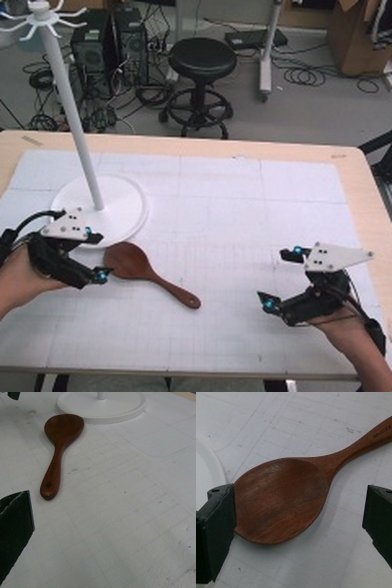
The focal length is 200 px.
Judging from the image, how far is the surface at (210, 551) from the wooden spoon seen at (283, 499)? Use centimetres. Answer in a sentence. The surface at (210, 551) and the wooden spoon seen at (283, 499) are 10.8 cm apart.
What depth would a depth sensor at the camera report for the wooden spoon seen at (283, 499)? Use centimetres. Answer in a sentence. From the viewpoint of this photo, the wooden spoon seen at (283, 499) is 17.4 cm away.
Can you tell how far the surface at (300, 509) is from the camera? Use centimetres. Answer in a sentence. The distance from the camera to the surface at (300, 509) is 16.9 cm.
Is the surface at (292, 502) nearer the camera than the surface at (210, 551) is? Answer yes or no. no
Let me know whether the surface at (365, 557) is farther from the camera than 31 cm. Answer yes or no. no
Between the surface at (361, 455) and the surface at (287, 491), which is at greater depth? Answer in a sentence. Depth comparison of the surface at (361, 455) and the surface at (287, 491): the farther is the surface at (361, 455).
